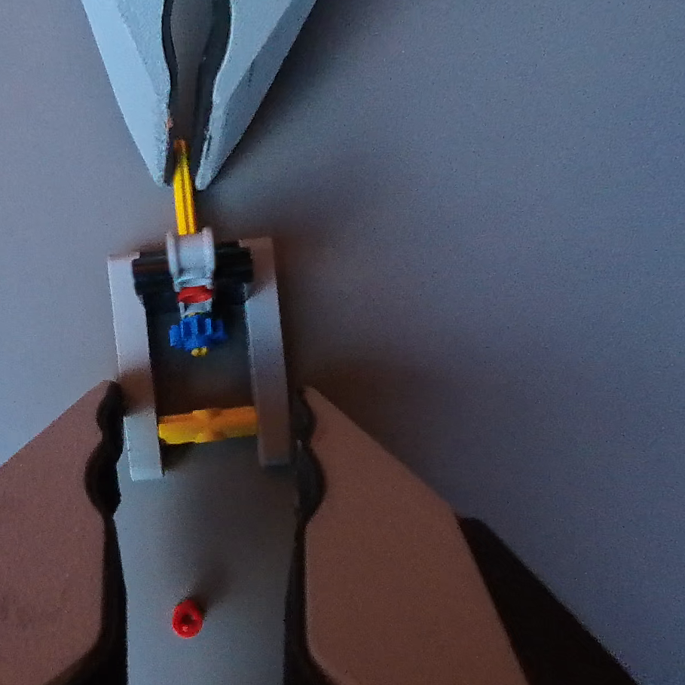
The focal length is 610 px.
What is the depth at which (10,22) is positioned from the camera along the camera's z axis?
15.9 cm

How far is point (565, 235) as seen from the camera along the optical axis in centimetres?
18.0

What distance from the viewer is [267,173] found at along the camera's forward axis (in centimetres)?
16.6

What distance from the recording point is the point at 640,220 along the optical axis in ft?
0.608

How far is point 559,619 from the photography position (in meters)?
0.079

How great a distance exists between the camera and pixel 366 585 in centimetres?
7.9

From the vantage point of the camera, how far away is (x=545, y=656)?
7.3cm

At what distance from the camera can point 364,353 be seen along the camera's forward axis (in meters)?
0.163

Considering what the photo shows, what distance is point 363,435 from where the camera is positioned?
0.114m
